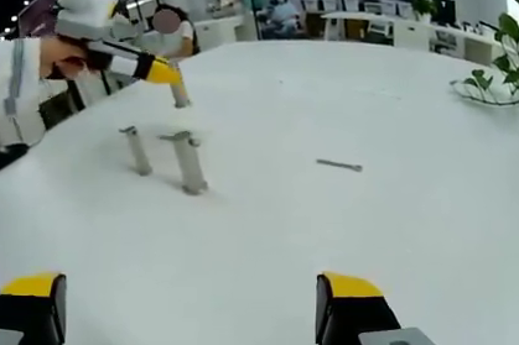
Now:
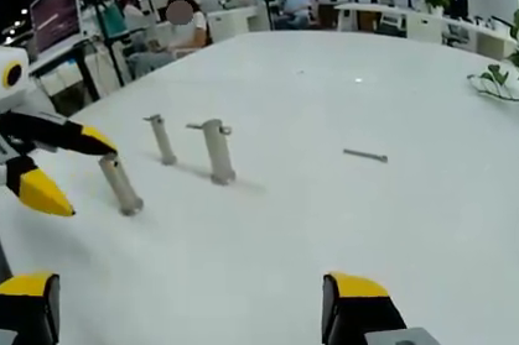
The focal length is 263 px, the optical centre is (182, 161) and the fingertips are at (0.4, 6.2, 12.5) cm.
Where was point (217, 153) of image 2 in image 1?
[187, 165]
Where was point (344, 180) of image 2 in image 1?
[317, 190]
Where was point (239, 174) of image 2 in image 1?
[211, 185]
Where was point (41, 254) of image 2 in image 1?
[23, 260]
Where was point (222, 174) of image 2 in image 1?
[194, 185]
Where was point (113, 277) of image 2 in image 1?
[88, 283]
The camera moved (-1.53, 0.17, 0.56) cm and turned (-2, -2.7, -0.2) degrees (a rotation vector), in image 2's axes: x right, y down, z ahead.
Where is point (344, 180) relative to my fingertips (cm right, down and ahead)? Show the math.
In image 1: (317, 190)
Lens distortion: too large to triangulate
Depth by eye: about 21.8 cm
Right of the camera: about 15.5 cm
Down from the camera: about 1.8 cm
From the fingertips = (right, down, depth) - fingertips = (15.5, 1.8, 21.8) - (0.4, 6.2, 12.5) = (15.1, -4.4, 9.3) cm
Would the fingertips close on that exact spot? no
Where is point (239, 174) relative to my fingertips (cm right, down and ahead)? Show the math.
In image 1: (211, 185)
Lens distortion: small
Corrected for the turn = (211, 185) rotated by (2, 2.7, 0.2) degrees = (223, 176)
Disparity in x = 223 - 239 = -16 px
Pixels from centre = 223 - 182 = 41 px
Depth = (focal length * move right - pixels from centre * move ahead) / disparity = (263 * (-1.53) - 41 * 0.56) / (-16) = (-402.39 - 22.96) / (-16) = -425.35 / (-16) = 26.6 cm
Right of the camera: about 5.9 cm
Down from the camera: about 1.4 cm
From the fingertips = (right, down, depth) - fingertips = (5.9, 1.4, 26.6) - (0.4, 6.2, 12.5) = (5.5, -4.8, 14.1) cm
Would the fingertips close on that exact spot? no
